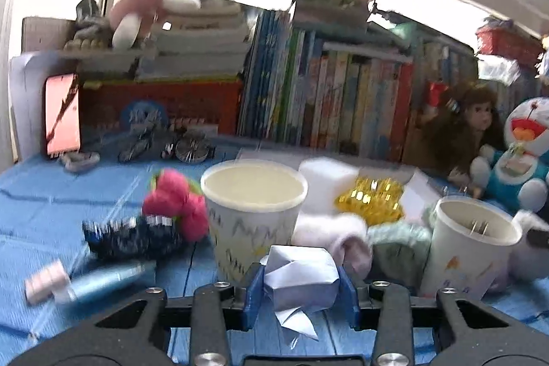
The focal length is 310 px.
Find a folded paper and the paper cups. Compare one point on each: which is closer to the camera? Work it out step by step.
Folded paper: at (301, 279), depth ≈ 13.0 cm
Paper cups: at (255, 220), depth ≈ 19.8 cm
Compare the depths: 13.0 < 19.8
Closer: folded paper
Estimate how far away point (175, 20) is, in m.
0.498
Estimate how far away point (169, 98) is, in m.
0.544
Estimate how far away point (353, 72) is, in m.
0.648
